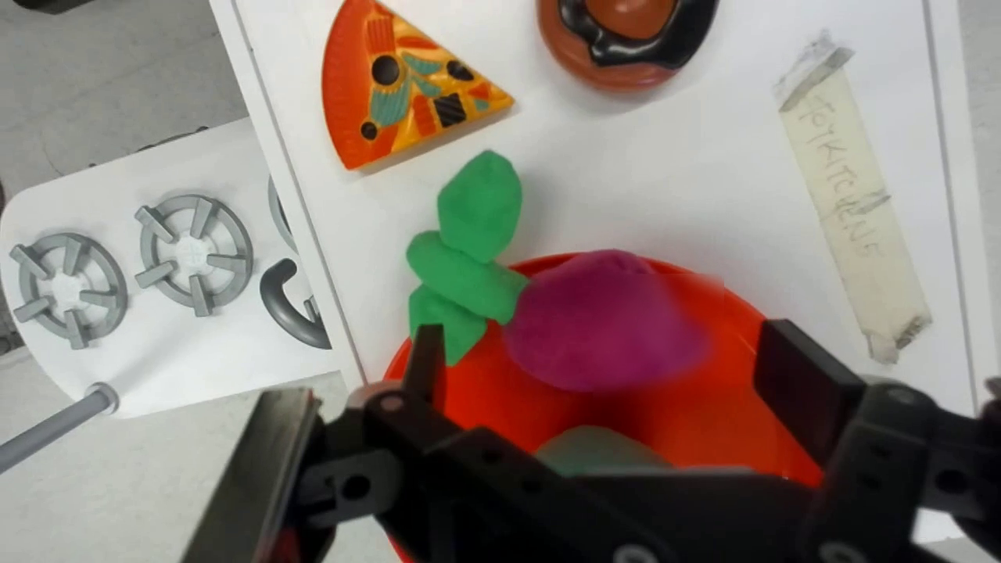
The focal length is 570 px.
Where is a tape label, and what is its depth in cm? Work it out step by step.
Position in the image: (856, 211)
Endpoints: (805, 48), (897, 358)
Apparent size = √((897 − 805)² + (358 − 48)²) = 323 px
Physical size ≈ 12.4 cm
Depth = focal length × physical size / apparent size = 570 × 12.4 / 323 = 21.9 cm
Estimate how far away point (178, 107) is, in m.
1.110
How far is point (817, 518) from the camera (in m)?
0.075
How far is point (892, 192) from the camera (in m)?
0.212
